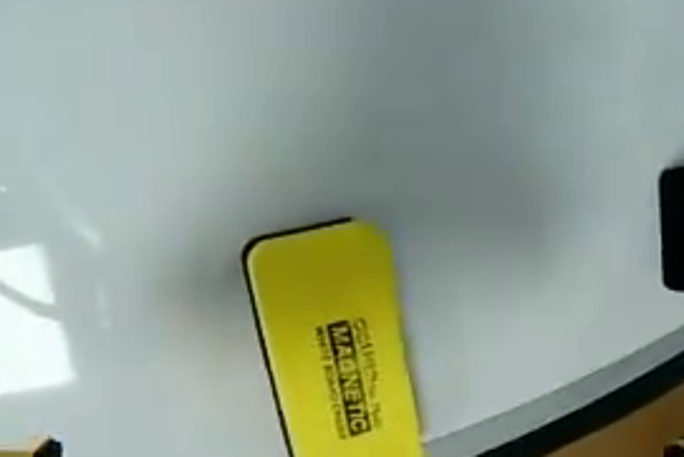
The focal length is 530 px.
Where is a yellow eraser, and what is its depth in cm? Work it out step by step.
Position in the image: (326, 296)
Opposite edges: (273, 381), (406, 351)
Size in the image = sqrt((406 - 273)**2 + (381 - 351)**2) = 136 px
Real size ~ 4.9 cm
Distance from the camera = focal length * real size / size in the image = 530 * 4.9 / 136 = 19.1 cm
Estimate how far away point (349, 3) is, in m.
0.205
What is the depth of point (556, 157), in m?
0.243
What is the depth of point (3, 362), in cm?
16.5
